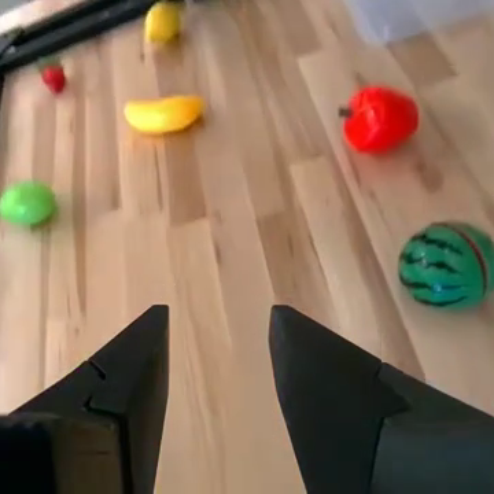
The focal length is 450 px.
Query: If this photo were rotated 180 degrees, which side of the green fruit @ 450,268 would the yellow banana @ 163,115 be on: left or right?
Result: right
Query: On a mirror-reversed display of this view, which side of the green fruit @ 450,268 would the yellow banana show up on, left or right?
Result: right
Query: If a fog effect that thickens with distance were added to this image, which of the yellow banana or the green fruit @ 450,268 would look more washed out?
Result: the yellow banana
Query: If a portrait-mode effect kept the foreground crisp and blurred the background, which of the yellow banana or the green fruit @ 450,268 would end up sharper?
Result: the green fruit
